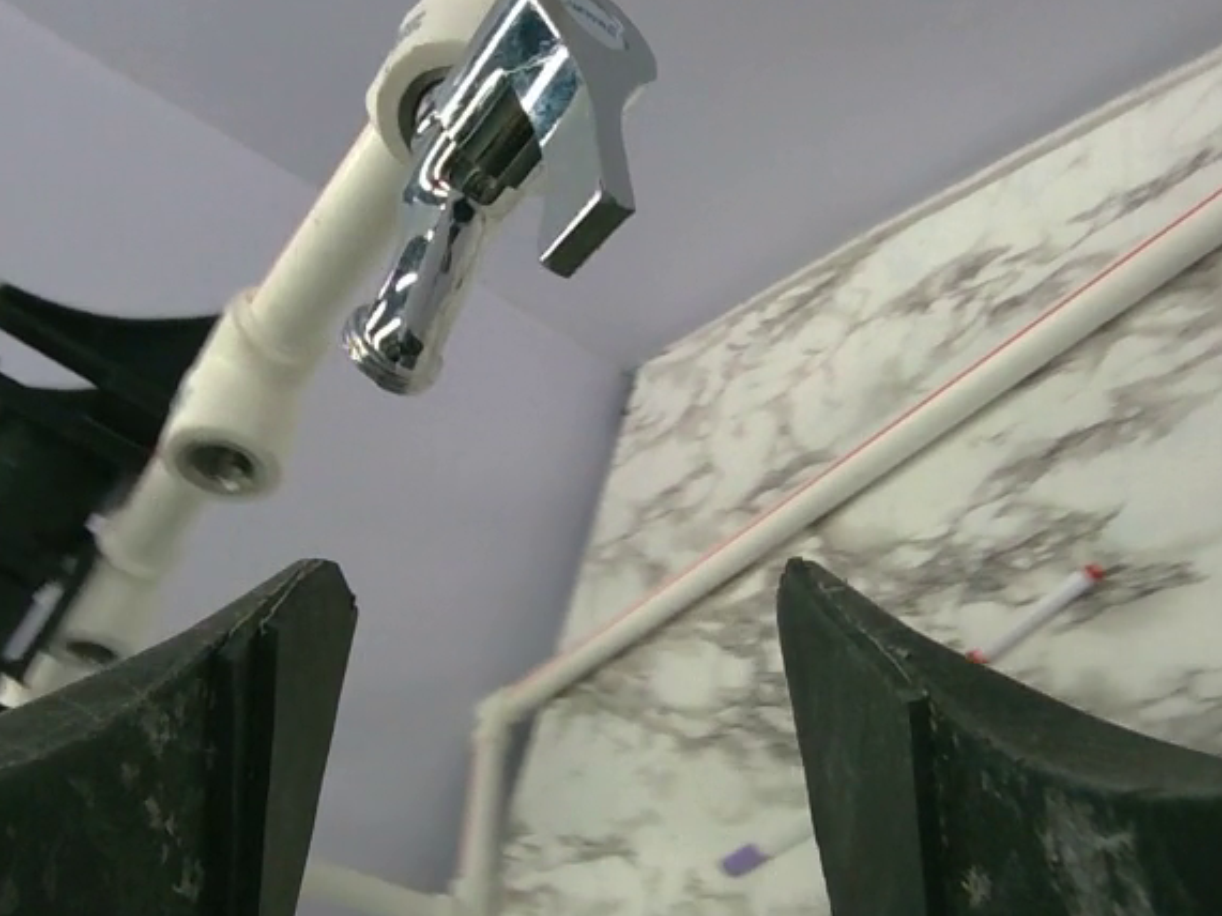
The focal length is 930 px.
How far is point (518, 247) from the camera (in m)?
0.900
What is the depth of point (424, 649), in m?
0.846
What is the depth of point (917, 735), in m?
0.084
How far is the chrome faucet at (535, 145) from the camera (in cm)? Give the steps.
True size ≈ 7.5 cm
Edges: (367, 373), (626, 22)
Size in pixels = √((626 - 367)² + (373 - 22)²) = 436 px
Distance from the camera = focal length × true size / size in pixels = 930 × 7.5 / 436 = 16.0 cm
